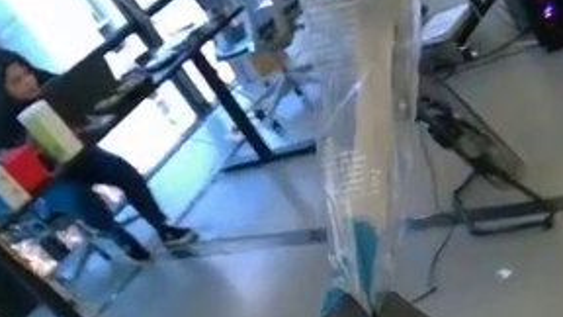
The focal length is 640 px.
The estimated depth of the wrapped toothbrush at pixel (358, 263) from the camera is 98 mm.
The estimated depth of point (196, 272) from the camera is 2927 mm.
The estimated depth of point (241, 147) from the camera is 3829 mm.
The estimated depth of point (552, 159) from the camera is 2104 mm.
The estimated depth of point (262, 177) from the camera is 3415 mm.
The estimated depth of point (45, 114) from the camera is 2346 mm.
